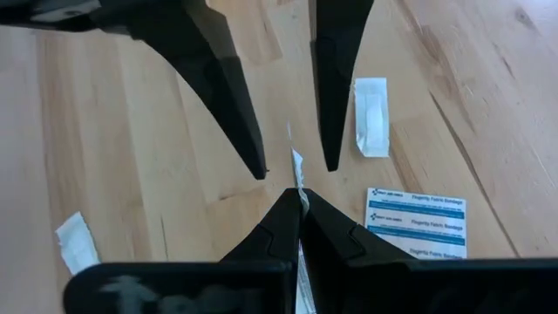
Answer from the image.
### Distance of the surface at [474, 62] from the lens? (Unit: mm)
~198 mm

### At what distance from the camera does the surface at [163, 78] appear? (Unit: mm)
~233 mm

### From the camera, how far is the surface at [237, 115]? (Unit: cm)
~10.5 cm

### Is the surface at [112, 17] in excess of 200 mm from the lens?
No

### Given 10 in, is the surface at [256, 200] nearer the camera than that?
Yes

